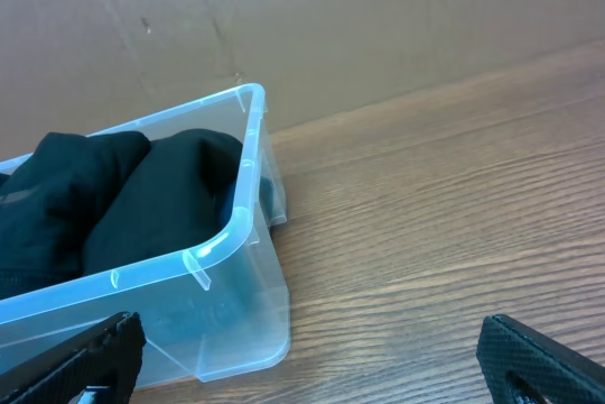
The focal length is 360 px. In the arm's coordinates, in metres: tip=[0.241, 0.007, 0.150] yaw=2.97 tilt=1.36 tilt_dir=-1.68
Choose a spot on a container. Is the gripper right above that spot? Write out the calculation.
Container: at (205, 292)
Spot straight below the gripper: below the picture
Offset right in the picture ≈ -0.078 m
Offset up in the picture ≈ 0.076 m
Picture right, in the arm's axes = (cos(yaw), sin(yaw)) = (cos(2.97), sin(2.97)) = (-0.985, 0.171)
Picture up, in the arm's axes = (-sin(yaw), cos(yaw)) = (-0.171, -0.985)
Move = offset right × picture right + offset up × picture up = -0.078 × (-0.985, 0.171) + 0.076 × (-0.171, -0.985) = (0.064, -0.088) m
Goal = tip + move = (0.241, 0.007) + (0.064, -0.088) = (0.305, -0.081) m
Length of the move = √(0.064² + (-0.088)²) = 0.109 m
Lined up (within 0.02 m)? 0.109 ≥ 0.02, so no
